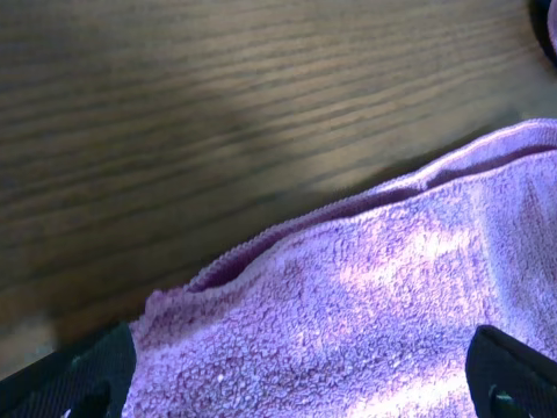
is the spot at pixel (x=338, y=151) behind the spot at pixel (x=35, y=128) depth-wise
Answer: Yes.
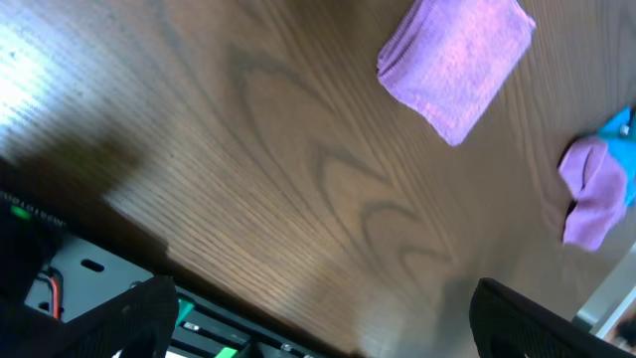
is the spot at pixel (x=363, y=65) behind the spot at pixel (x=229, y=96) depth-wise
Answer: Yes.
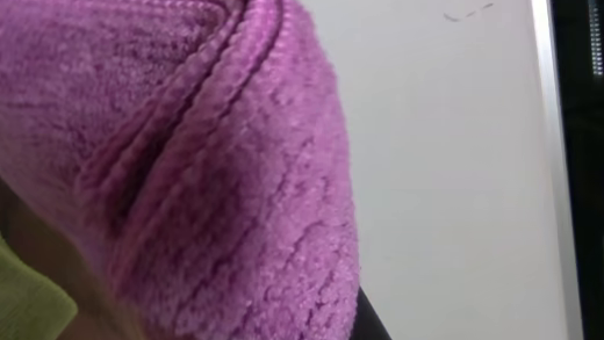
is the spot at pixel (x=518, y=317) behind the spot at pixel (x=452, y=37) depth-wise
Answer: Yes.
